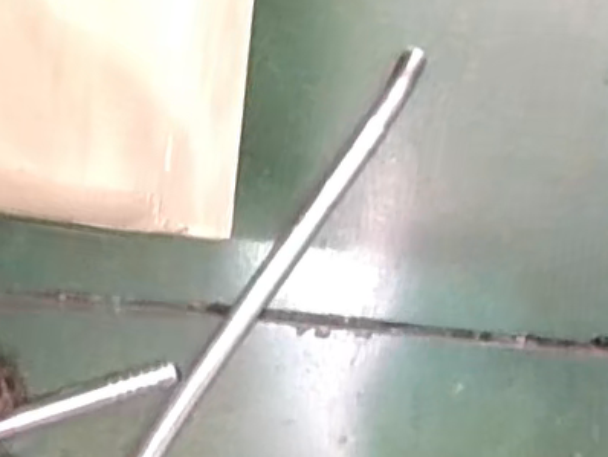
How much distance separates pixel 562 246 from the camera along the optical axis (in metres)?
0.39

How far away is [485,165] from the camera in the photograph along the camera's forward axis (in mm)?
390

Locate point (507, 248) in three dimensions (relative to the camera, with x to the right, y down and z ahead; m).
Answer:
(0.089, 0.009, 0.392)

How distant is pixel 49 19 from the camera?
0.12 m

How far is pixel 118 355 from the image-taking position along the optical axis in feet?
1.35

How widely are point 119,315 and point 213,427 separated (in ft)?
0.22

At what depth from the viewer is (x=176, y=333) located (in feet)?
1.35

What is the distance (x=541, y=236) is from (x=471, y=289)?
0.125ft

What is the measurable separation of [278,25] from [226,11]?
165 mm

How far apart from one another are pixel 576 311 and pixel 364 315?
0.09m

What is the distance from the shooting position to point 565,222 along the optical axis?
1.273 ft

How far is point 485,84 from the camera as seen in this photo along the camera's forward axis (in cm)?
38.9

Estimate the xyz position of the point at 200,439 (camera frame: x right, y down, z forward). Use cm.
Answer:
(-4.7, 9.6, 40.0)

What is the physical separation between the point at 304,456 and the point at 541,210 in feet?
0.49

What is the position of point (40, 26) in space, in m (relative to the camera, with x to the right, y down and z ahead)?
(-0.035, -0.027, 0.122)

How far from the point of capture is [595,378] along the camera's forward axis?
15.05 inches

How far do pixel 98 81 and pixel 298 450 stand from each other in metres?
0.28

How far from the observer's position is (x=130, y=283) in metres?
0.42
